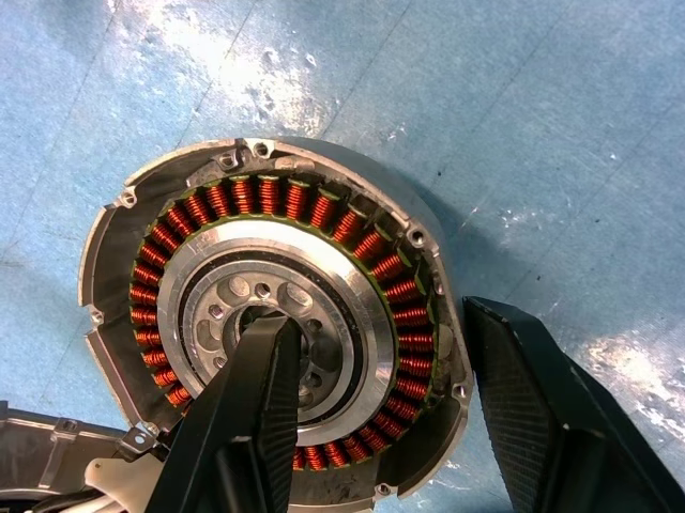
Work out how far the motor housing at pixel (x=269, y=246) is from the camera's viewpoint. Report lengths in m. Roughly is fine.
0.09 meters.
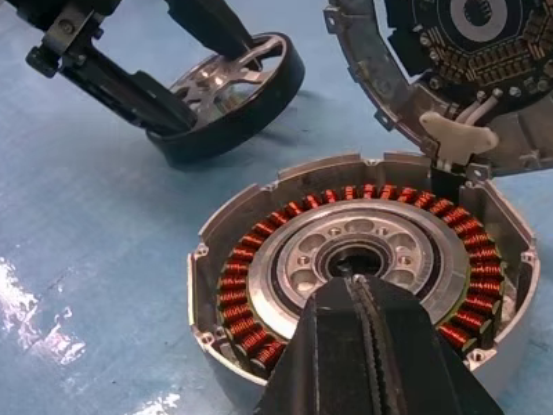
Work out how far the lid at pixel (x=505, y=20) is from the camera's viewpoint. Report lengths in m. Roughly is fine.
0.14 meters.
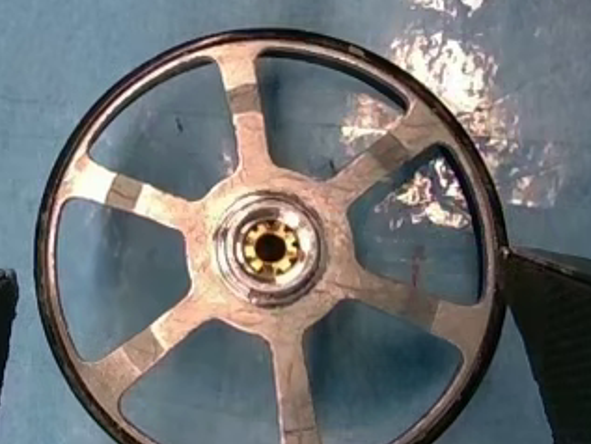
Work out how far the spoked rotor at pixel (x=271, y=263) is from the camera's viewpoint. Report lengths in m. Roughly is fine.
0.12 meters.
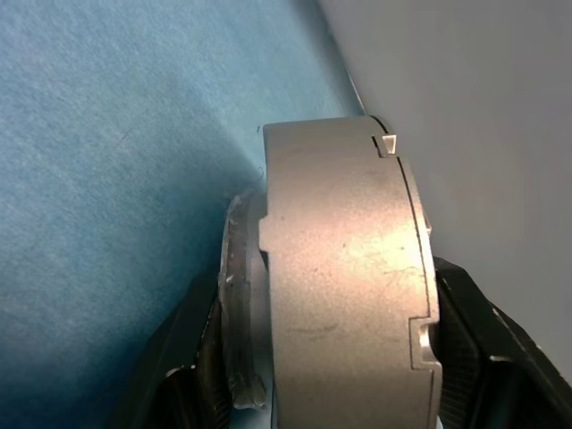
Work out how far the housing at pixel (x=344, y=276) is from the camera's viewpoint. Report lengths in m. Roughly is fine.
0.06 meters.
